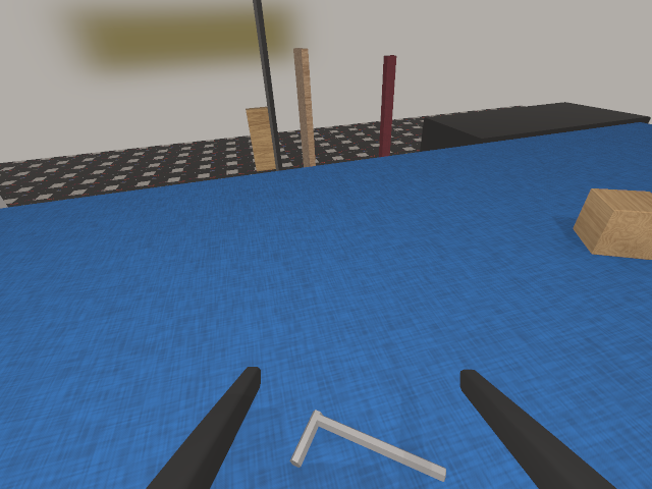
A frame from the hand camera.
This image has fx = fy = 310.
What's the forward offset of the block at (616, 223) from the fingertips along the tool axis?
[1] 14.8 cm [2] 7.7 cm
1

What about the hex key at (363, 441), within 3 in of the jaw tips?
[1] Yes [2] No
1

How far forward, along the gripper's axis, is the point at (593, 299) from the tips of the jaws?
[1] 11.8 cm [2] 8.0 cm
1

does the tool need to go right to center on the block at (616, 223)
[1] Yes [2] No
1

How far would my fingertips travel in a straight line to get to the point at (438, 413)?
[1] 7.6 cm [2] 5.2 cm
1

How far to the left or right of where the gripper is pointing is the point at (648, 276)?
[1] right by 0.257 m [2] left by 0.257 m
1

